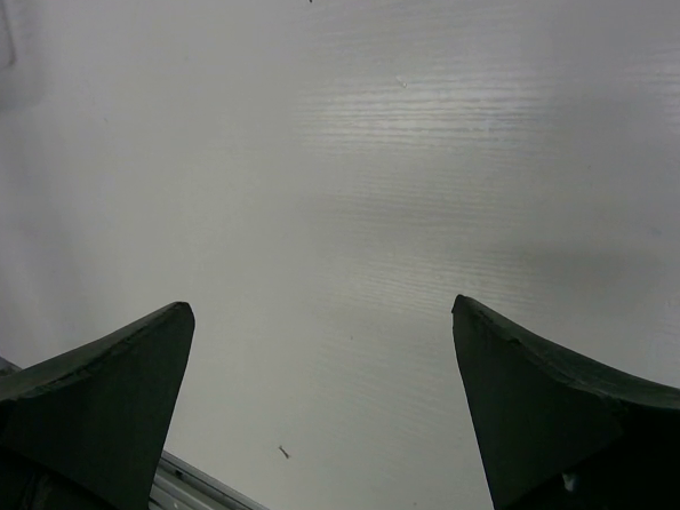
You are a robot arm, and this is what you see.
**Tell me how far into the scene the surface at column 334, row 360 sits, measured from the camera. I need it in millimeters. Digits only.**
313

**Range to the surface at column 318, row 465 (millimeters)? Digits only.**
348

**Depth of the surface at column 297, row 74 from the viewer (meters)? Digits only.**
0.273

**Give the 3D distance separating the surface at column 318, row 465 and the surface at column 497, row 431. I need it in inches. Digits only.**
10.7

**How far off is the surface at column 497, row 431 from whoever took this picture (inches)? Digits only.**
4.3

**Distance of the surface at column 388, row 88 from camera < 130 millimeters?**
nope

